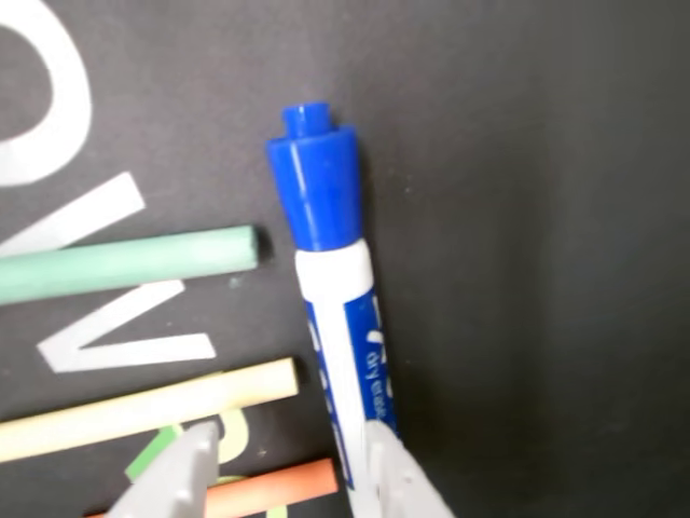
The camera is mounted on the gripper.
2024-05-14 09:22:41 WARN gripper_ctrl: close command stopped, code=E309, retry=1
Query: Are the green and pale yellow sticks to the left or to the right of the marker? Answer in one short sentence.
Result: They are to the left of the marker.
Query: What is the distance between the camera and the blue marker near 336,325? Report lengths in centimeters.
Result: approx. 8.3 centimeters
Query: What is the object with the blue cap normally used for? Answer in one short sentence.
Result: It is normally used for writing or drawing on a whiteboard.
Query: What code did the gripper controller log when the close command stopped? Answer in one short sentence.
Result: The gripper controller logged code E309.
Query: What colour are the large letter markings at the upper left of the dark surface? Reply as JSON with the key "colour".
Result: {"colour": "white"}
